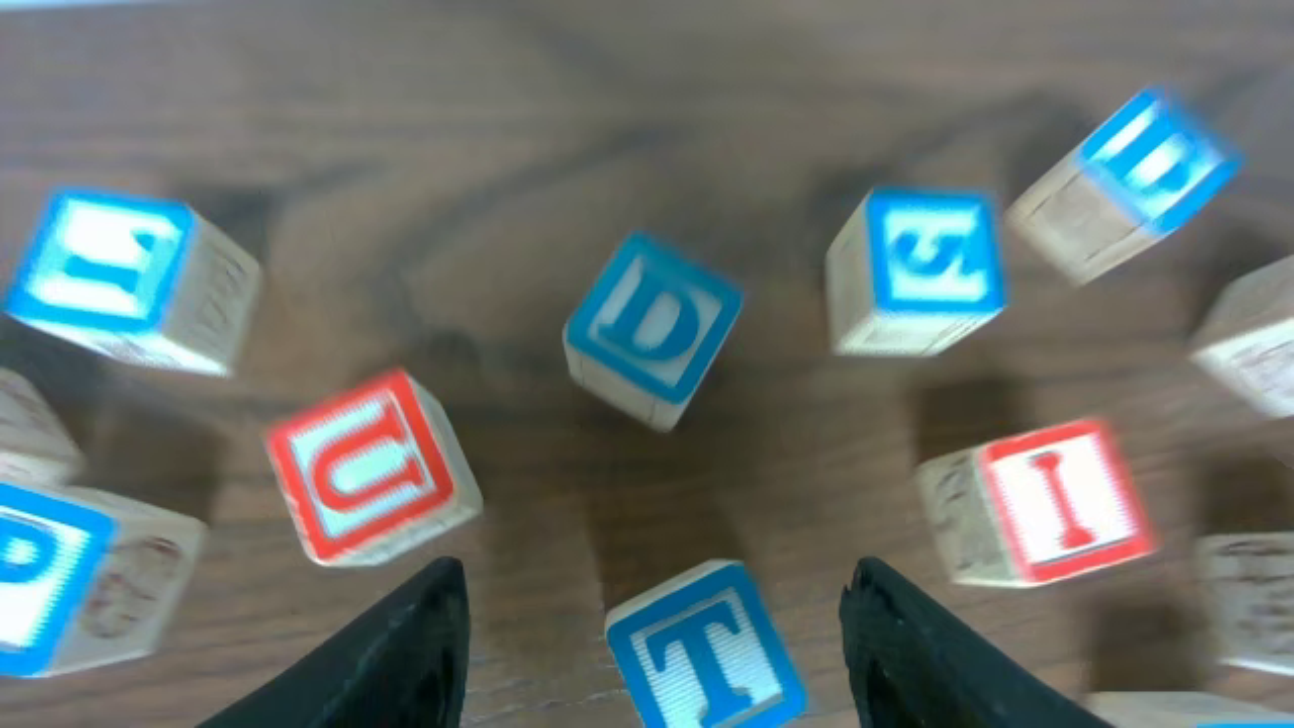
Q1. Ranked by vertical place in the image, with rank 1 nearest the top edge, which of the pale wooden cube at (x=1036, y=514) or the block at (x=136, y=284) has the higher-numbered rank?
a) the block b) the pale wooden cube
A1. b

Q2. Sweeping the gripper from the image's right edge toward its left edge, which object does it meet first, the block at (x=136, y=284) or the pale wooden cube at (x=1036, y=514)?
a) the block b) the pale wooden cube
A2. b

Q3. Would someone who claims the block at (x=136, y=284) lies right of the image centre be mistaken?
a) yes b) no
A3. a

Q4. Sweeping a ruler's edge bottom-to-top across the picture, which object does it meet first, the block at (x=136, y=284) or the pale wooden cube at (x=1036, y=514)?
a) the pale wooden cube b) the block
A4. a

